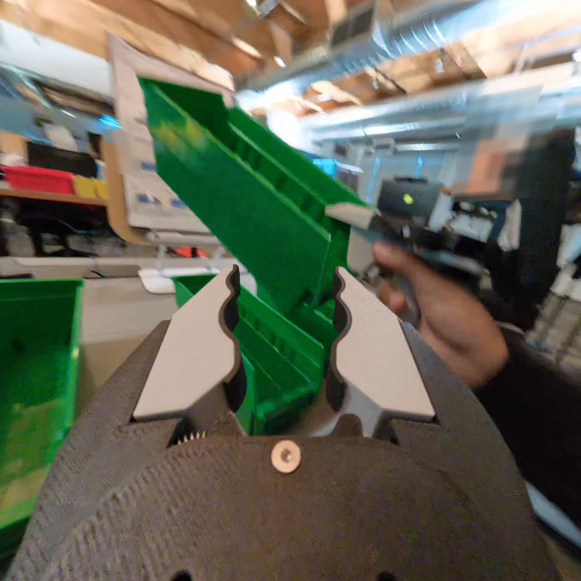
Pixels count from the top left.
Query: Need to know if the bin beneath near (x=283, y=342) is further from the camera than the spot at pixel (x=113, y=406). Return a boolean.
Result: true
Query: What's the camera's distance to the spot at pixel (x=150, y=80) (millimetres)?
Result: 255 millimetres
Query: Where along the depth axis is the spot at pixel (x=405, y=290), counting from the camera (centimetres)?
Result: 22.1 centimetres
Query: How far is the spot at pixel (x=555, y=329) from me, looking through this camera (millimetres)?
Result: 3134 millimetres
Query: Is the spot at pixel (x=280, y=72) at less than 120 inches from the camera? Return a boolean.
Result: false
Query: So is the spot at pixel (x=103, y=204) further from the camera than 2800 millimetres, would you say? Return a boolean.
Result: false
